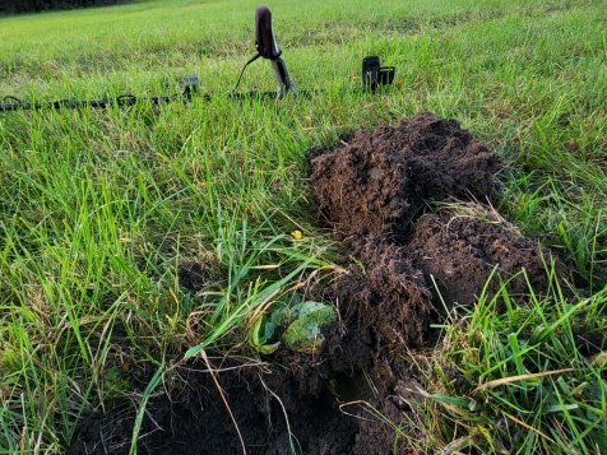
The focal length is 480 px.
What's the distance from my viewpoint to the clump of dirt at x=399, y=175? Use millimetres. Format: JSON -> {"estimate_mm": 536}
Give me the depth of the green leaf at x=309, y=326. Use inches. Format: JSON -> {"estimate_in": 17.3}
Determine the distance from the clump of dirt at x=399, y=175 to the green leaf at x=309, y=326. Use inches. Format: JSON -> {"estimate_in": 7.9}
